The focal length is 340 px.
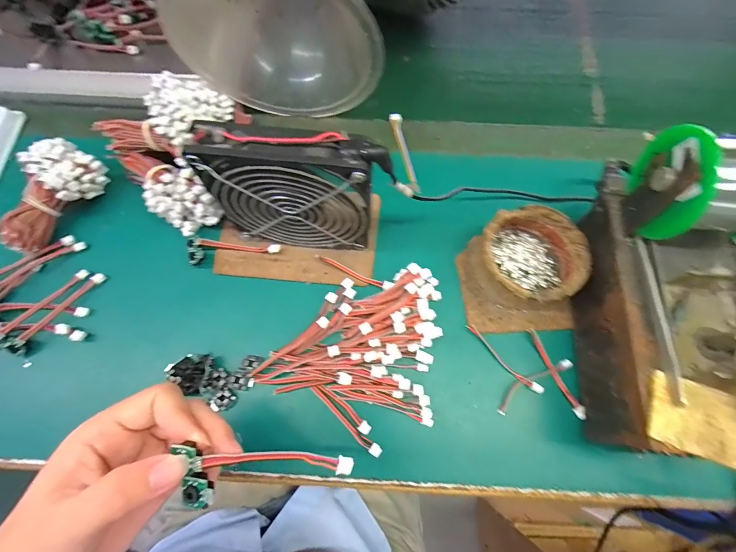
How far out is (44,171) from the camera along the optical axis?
0.970 ft

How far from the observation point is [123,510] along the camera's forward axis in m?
0.15

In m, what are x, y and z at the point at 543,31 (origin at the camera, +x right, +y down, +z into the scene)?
(0.217, -0.303, 0.424)

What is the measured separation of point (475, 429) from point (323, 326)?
0.482 ft

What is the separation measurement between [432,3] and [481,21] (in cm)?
7.8

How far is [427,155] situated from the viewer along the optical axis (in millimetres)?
354

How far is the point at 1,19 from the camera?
45.8 cm

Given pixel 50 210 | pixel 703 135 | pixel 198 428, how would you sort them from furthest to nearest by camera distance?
pixel 50 210 → pixel 703 135 → pixel 198 428

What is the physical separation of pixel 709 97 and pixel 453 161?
0.34 meters

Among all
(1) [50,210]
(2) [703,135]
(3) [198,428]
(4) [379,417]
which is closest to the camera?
(3) [198,428]

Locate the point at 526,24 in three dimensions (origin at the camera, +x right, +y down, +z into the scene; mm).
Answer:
(199, -315, 428)

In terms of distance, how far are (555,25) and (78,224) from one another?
57.8 centimetres

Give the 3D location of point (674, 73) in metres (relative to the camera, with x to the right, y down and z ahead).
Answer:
(0.372, -0.245, 0.414)

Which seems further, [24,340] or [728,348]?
[24,340]

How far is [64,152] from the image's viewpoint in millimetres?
310

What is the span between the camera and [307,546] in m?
0.34

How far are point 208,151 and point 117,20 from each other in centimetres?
36.4

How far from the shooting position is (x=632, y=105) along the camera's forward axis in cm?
40.5

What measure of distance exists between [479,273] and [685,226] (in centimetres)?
13.3

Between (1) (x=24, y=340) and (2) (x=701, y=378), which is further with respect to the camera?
(1) (x=24, y=340)

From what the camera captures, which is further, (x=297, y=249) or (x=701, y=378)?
(x=297, y=249)

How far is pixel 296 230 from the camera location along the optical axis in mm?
288

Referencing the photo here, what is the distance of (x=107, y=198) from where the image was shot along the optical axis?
33.2 cm
